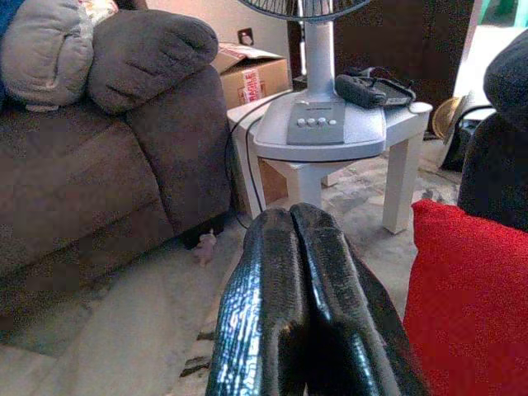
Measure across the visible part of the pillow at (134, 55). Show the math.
True size: about 23.8 cm
Edge pixels: (88, 82), (197, 19)
Size in pixels = sqrt((197 - 88)^2 + (82 - 19)^2) = 126 px
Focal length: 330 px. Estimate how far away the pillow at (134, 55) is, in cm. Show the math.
Depth = focal length * true size / size in pixels = 330 * 23.8 / 126 = 62.3 cm
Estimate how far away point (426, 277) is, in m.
0.325
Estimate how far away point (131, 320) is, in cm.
76.6
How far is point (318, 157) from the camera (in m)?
0.547
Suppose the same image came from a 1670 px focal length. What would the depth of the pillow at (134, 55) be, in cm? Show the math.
Depth = focal length * true size / size in pixels = 1670 * 23.8 / 126 = 315.4 cm
